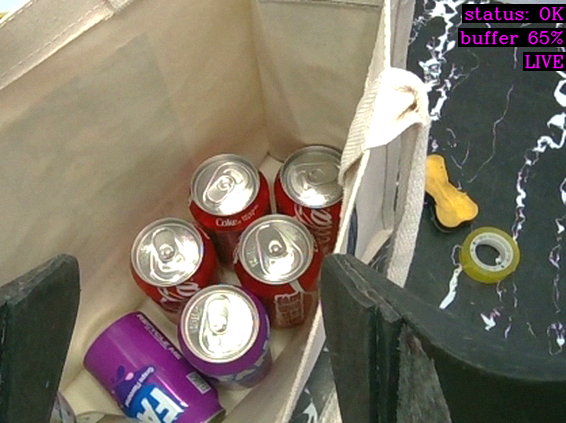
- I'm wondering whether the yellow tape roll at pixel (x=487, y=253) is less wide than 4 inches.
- Yes.
